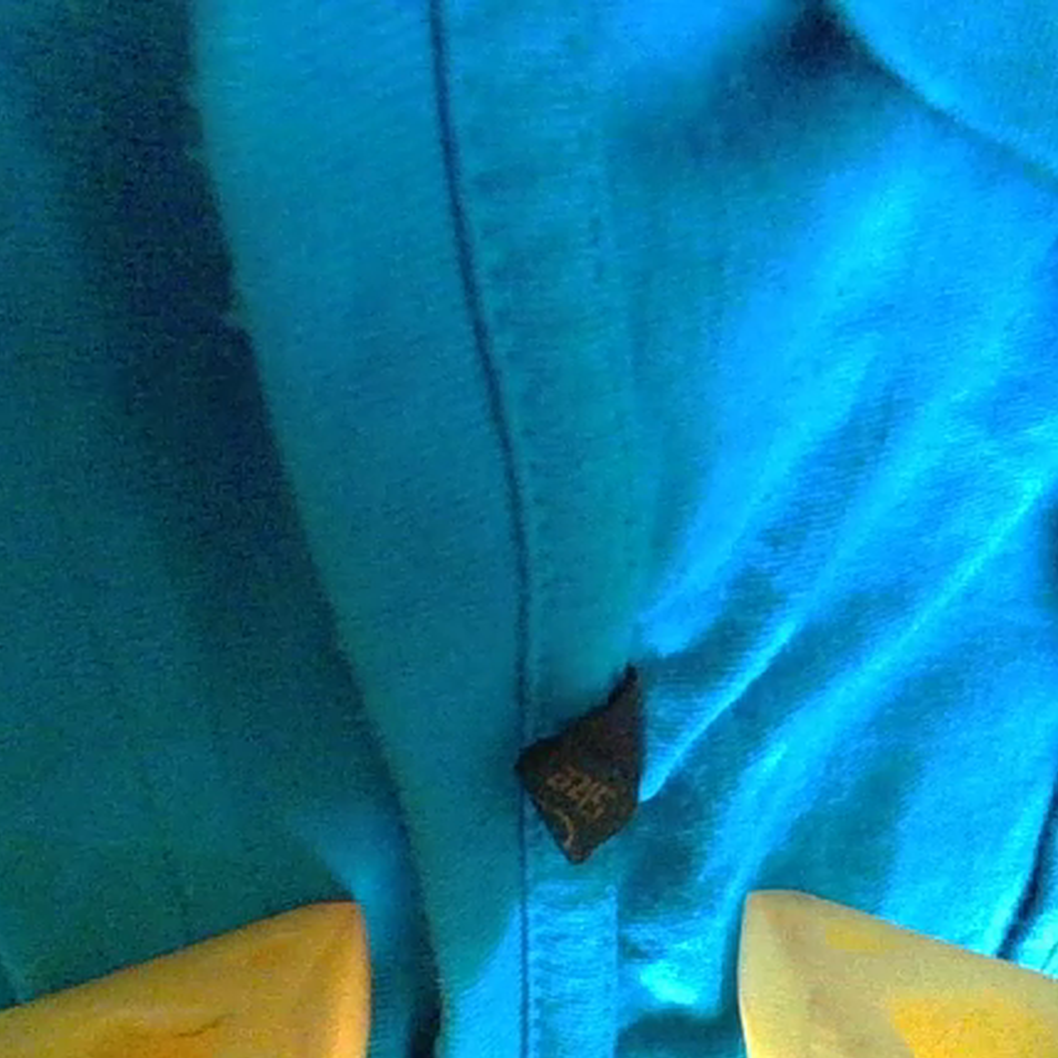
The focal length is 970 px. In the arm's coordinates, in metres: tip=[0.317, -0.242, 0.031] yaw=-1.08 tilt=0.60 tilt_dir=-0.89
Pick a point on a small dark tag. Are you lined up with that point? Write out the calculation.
Small dark tag: pixel (584, 774)
Spot straight below the gripper: (531, 923)
Offset right in the picture: about 0.002 m
Offset up in the picture: about 0.019 m
Picture right, in the arm's axes = (cos(yaw), sin(yaw)) = (cos(-1.08), sin(-1.08)) = (0.471, -0.882)
Picture up, in the arm's axes = (-sin(yaw), cos(yaw)) = (0.882, 0.471)
Move = offset right * picture right + offset up * picture up = 0.002 * (0.471, -0.882) + 0.019 * (0.882, 0.471) = (0.018, 0.007) m
Target = tip + move = (0.317, -0.242) + (0.018, 0.007) = (0.335, -0.235) m
Distance to move = sqrt(0.018^2 + 0.007^2) = 0.019 m
Lined up (within 0.02 m)? 0.019 < 0.02, so yes
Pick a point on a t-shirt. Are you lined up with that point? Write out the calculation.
T-shirt: pixel (851, 495)
Spot straight below the gripper: (531, 923)
Offset right in the picture: about 0.035 m
Offset up in the picture: about 0.040 m
Picture right, in the arm's axes = (cos(yaw), sin(yaw)) = (cos(-1.08), sin(-1.08)) = (0.471, -0.882)
Picture up, in the arm's axes = (-sin(yaw), cos(yaw)) = (0.882, 0.471)
Move = offset right * picture right + offset up * picture up = 0.035 * (0.471, -0.882) + 0.040 * (0.882, 0.471) = (0.052, -0.012) m
Target = tip + move = (0.317, -0.242) + (0.052, -0.012) = (0.369, -0.254) m
Distance to move = sqrt(0.052^2 + (-0.012)^2) = 0.053 m
Lined up (within 0.02 m)? 0.053 >= 0.02, so no
